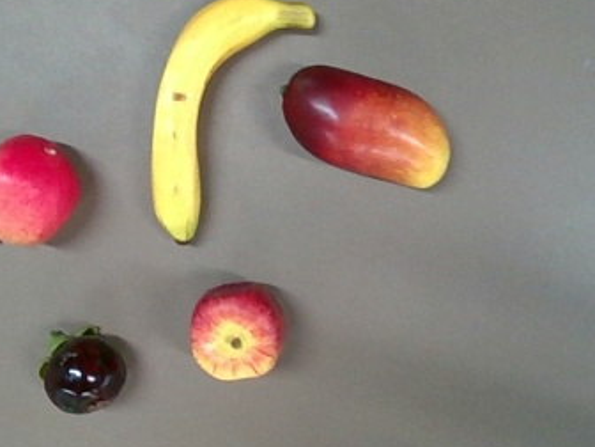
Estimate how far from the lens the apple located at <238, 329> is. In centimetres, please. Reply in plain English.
The estimated depth of the apple located at <238, 329> from the camera is 47.0cm.
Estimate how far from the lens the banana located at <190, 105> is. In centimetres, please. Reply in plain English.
The estimated depth of the banana located at <190, 105> from the camera is 48.1cm.
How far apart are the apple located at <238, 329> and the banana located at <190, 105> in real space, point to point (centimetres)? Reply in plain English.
The distance separating the apple located at <238, 329> and the banana located at <190, 105> is roughly 15.8cm.
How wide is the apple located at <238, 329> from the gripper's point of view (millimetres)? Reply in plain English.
To fit around the apple located at <238, 329>, the fingers should spread 66mm.
